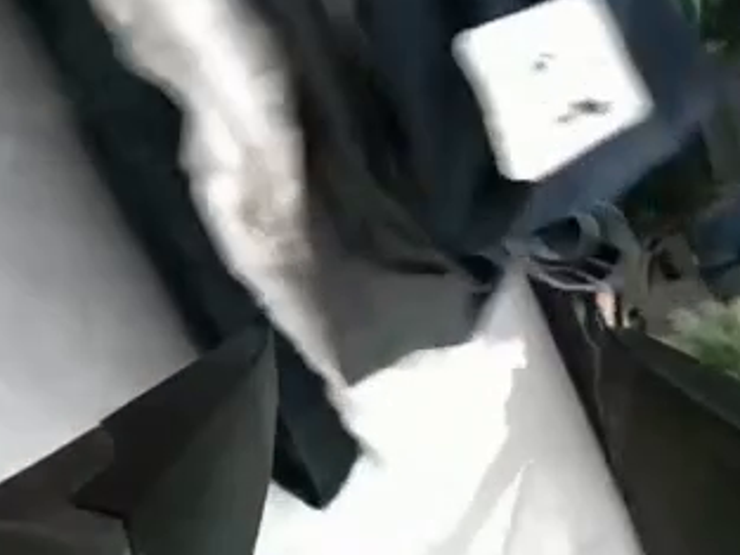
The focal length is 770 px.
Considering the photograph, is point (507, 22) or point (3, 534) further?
point (507, 22)

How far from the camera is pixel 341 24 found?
0.628 feet

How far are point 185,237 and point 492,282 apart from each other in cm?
9.4

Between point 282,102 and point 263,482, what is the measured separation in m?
0.129

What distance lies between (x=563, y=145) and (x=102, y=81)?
0.127m

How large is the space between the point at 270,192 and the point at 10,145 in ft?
0.287

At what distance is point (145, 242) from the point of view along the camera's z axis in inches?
9.94

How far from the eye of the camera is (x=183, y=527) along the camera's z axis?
6.8 centimetres

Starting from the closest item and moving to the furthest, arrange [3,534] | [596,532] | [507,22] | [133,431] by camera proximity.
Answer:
[3,534], [133,431], [507,22], [596,532]

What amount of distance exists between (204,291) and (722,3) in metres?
0.227

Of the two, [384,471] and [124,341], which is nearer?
[124,341]

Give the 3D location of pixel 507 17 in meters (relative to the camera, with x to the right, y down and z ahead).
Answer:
(0.034, -0.065, 0.187)

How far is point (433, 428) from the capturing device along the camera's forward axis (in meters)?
0.421

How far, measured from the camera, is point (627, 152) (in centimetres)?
20.7

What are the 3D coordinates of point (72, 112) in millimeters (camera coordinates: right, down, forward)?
(-100, -55, 252)

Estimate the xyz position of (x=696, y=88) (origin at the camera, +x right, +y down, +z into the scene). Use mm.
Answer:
(93, -54, 215)

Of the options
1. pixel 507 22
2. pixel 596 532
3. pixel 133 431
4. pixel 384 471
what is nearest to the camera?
pixel 133 431

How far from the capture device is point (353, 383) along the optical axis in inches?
9.59

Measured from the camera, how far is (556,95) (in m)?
0.192

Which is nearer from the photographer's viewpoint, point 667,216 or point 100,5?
point 100,5

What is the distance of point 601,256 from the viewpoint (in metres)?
0.486

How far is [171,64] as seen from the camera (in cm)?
19.7
